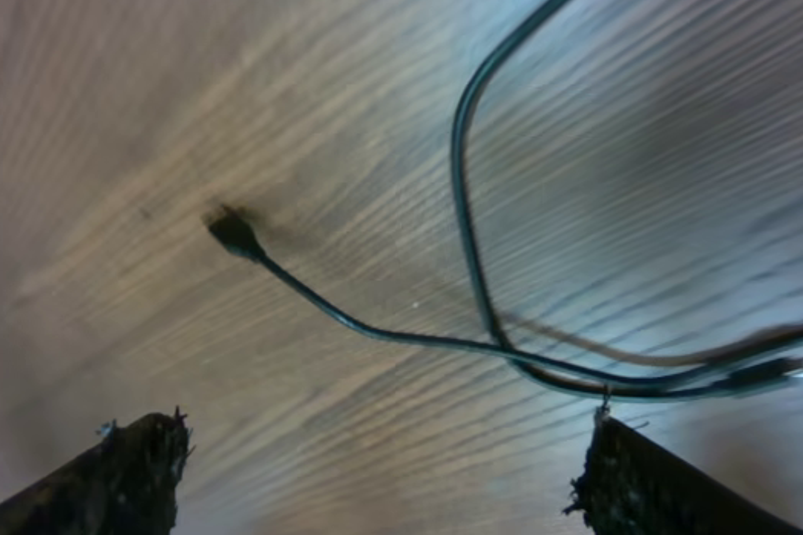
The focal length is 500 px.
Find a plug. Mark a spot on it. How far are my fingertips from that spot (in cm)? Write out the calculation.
Where the fingertips would meet: at (390, 442), depth ≈ 9.5 cm
Plug: at (230, 229), depth ≈ 26.9 cm
Forward = object depth − fingertip depth = 26.9 − 9.5 = 17.4 cm
Right of the fingertips ≈ -8.7 cm
Down from the fingertips ≈ -5.1 cm
Straight-line distance = √(forward² + right² + down²) = √(17.4² + (-8.7)² + (-5.1)²) = 20.1 cm
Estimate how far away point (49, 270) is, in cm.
34.4
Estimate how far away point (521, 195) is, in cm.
20.6
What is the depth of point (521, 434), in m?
0.256
